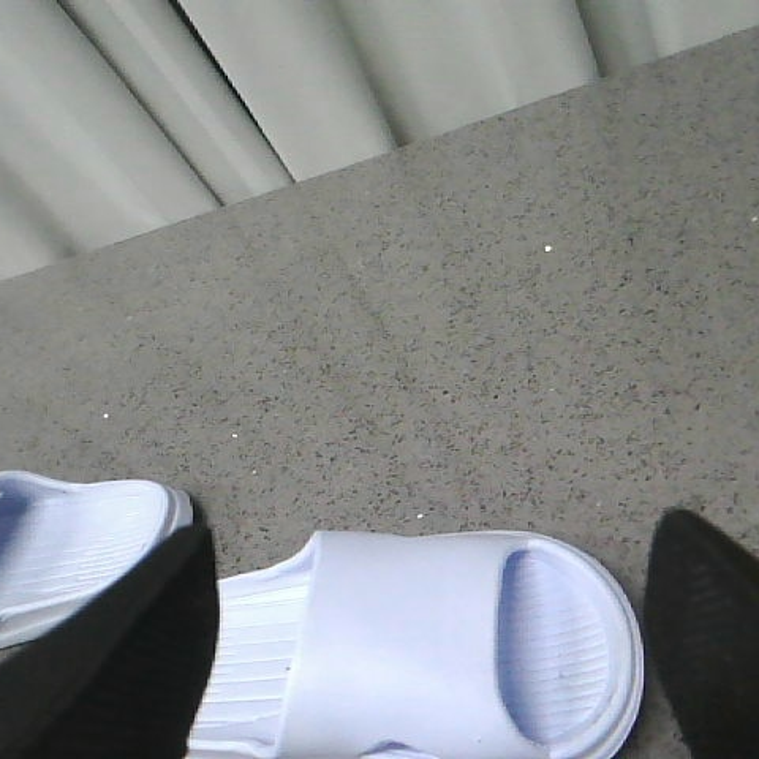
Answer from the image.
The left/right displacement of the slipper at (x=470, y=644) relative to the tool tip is 1.4cm to the right.
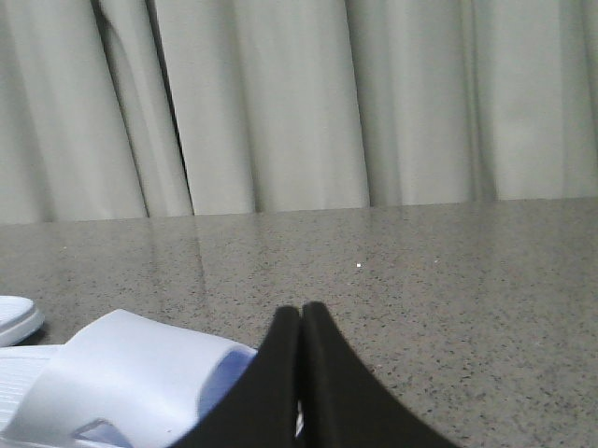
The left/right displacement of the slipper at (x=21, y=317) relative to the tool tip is 21.4cm to the left.
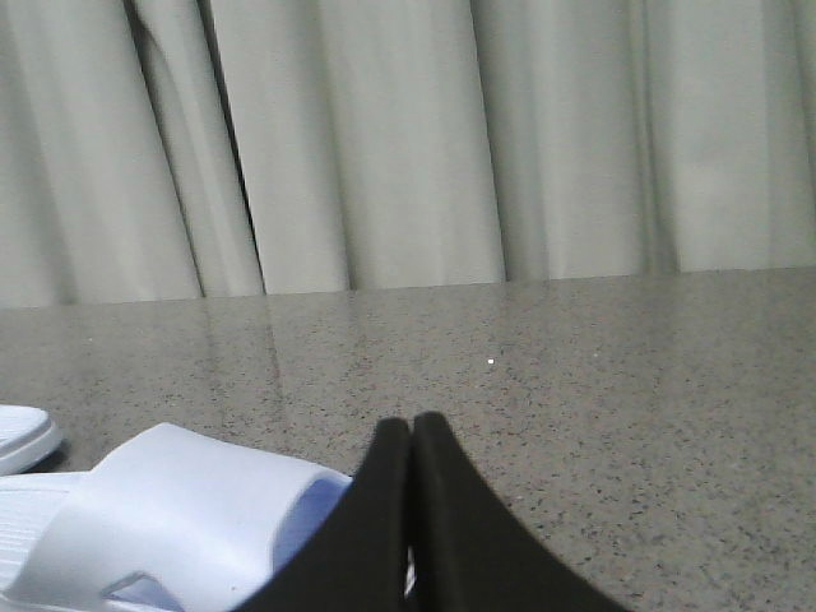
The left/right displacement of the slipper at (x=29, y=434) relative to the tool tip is 21.4cm to the left.
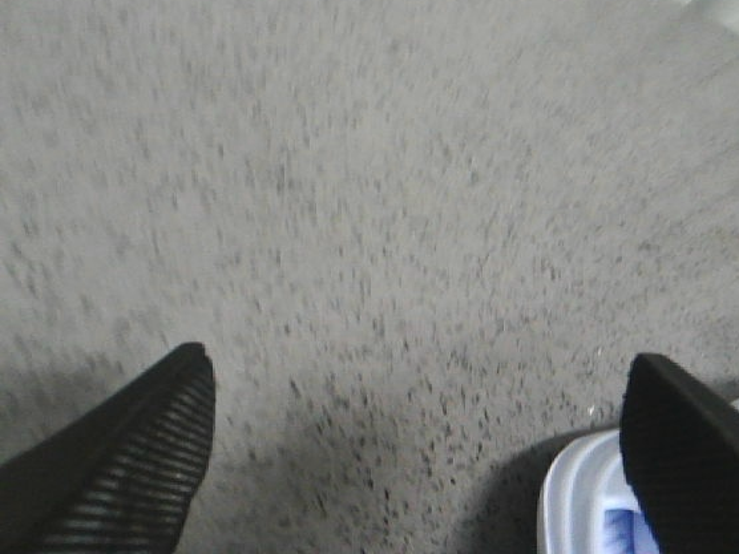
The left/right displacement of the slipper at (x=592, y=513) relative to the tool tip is 4.5cm to the right.
